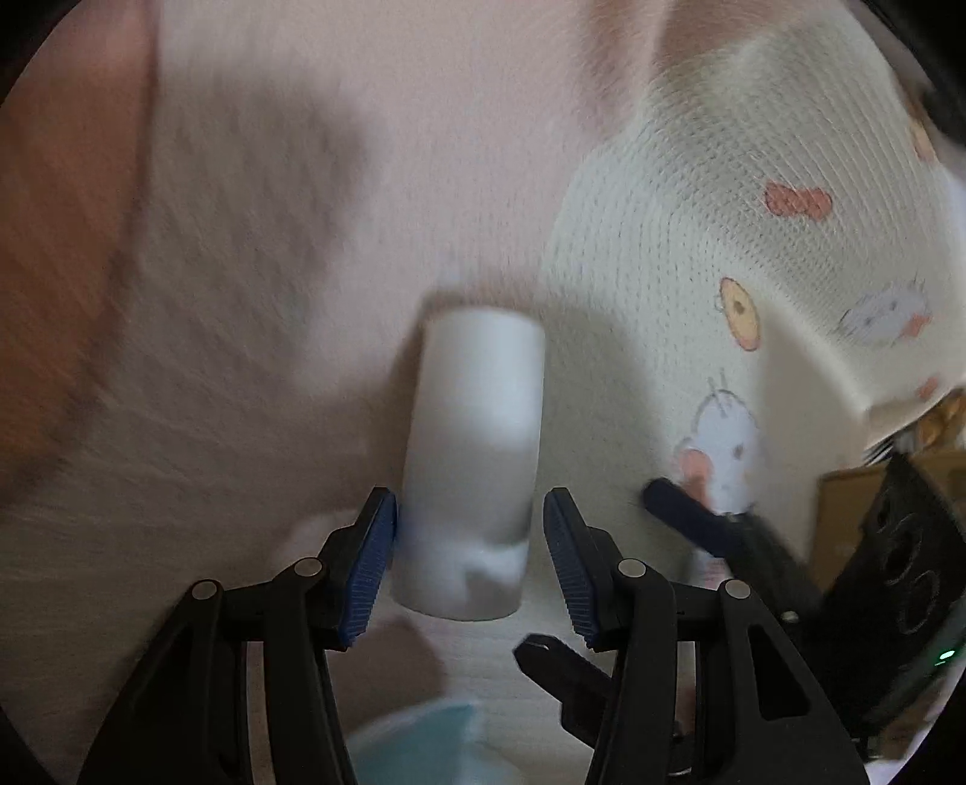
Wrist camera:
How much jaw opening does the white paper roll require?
4.6 cm

